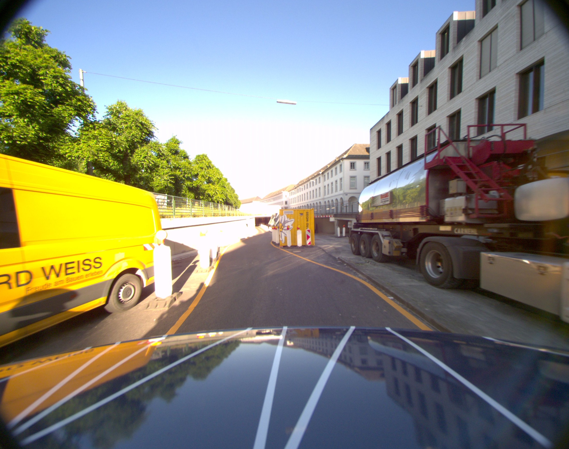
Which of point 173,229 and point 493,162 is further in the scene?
point 173,229

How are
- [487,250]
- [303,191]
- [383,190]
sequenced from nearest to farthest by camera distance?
[487,250]
[383,190]
[303,191]

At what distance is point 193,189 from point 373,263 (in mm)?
29051

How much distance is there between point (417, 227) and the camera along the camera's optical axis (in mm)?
5330

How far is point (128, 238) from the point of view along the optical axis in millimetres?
3997

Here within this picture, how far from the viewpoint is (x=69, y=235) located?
2.97m

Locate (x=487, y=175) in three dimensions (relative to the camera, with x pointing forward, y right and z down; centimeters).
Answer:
(385, 389, -99)

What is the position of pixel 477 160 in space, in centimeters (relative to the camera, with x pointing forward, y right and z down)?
(411, 395, -137)

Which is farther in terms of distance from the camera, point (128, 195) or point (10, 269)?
point (128, 195)

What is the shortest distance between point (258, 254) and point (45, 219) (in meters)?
9.43

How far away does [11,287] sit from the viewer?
2.30 meters

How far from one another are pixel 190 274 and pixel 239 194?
63.0m

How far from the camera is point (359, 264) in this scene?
7.46 metres

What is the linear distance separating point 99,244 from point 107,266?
0.40 metres

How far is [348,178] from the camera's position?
41197 mm

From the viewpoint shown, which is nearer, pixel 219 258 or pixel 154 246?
pixel 154 246

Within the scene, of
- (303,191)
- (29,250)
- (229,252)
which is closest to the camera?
(29,250)

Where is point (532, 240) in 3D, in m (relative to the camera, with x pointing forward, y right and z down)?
(3.07, 3.79, 0.22)

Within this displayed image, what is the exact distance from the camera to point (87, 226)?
323 cm

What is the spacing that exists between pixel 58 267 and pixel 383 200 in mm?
7953

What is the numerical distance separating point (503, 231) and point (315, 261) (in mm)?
6093

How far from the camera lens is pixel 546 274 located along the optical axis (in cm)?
250

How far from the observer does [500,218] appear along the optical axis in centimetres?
374
